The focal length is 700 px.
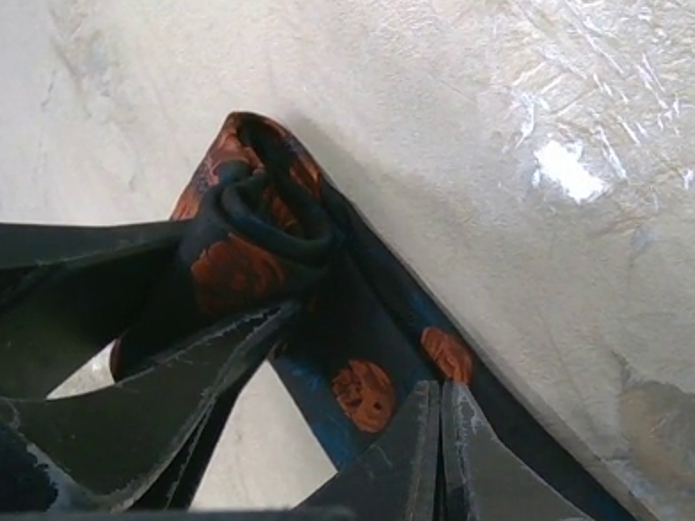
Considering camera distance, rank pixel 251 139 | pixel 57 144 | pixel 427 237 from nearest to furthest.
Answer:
pixel 427 237 < pixel 251 139 < pixel 57 144

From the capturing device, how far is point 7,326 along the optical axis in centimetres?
14.8

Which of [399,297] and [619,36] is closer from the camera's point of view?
[619,36]

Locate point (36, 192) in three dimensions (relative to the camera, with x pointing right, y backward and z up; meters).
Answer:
(-0.157, -0.384, 0.034)

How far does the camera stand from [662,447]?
146 mm

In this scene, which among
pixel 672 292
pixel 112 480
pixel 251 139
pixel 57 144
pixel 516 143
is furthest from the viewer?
pixel 57 144

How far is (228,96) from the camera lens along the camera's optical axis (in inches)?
10.06

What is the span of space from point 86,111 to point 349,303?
193 mm

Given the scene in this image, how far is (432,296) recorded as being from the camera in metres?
0.193

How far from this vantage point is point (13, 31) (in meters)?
0.386

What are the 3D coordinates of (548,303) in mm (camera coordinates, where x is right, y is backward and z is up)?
(49, -166, -10)

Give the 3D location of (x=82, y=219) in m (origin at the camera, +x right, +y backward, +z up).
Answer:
(-0.122, -0.347, 0.018)

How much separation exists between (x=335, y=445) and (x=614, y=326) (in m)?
0.096

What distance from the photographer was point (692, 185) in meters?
0.138

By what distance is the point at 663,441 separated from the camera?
0.145m

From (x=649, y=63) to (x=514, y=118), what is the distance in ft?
0.117

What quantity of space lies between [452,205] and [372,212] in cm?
3.0

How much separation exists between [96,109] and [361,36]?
166 millimetres

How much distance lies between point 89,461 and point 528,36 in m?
0.130

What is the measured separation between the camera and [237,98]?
0.827 ft

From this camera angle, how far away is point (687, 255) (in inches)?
5.51

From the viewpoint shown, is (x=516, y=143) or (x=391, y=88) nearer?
(x=516, y=143)
